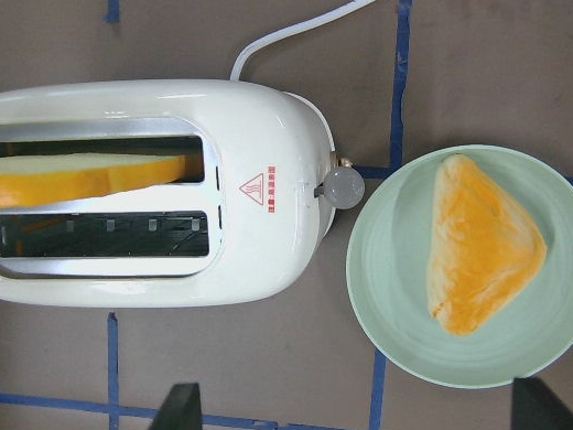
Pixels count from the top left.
If the red triangle were slid left in the camera's view with the gripper held still, would the two get closer?
no
Nudging the white two-slot toaster sideways with fingers on its right side in the camera's view: away from the gripper or toward the gripper?
away from the gripper
